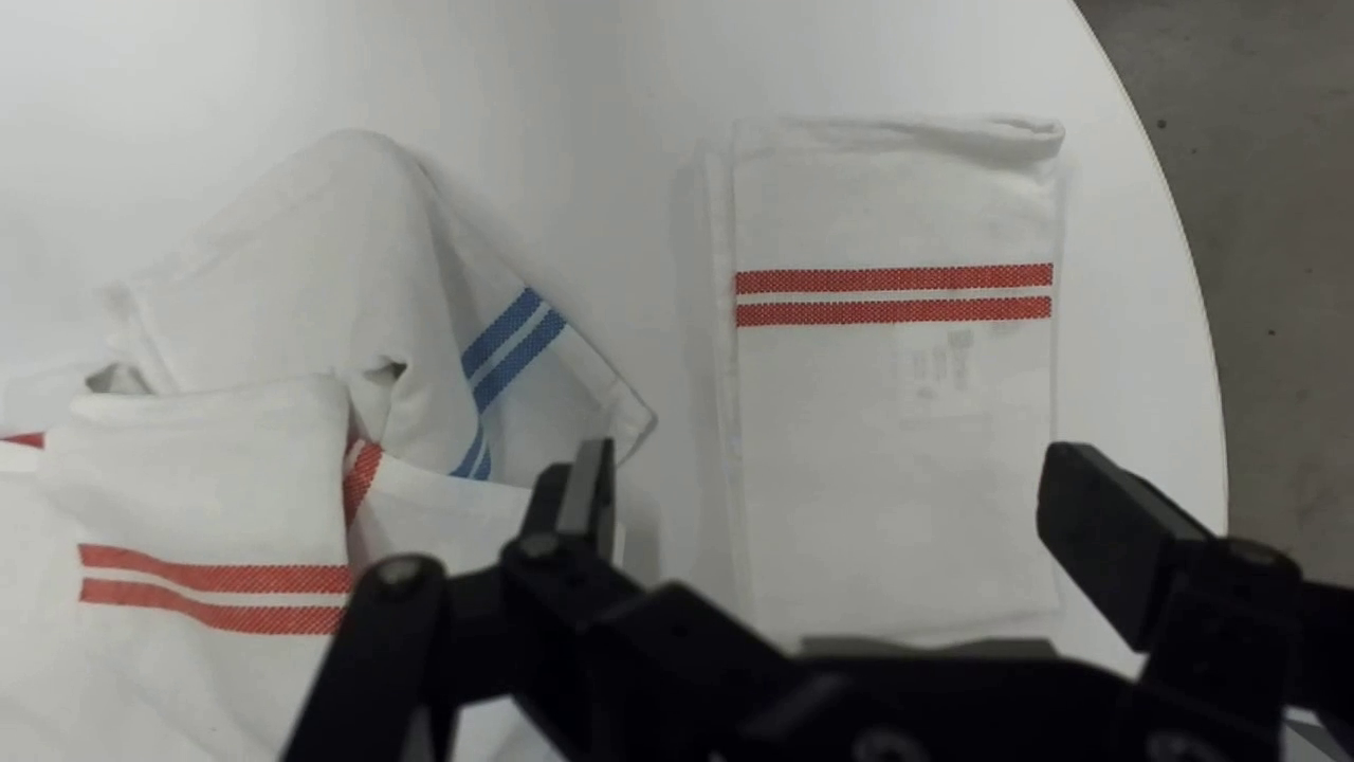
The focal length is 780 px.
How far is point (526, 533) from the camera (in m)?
0.124
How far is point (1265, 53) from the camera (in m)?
0.984
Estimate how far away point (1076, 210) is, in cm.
35.9
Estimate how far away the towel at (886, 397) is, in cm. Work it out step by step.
Physical size ≈ 24.7 cm
Edge pixels: (884, 121), (888, 636)
Size in the image = √((888 - 884)² + (636 - 121)²) = 515 px
Depth = focal length · physical size / size in the image = 780 · 24.7 / 515 = 37.4 cm
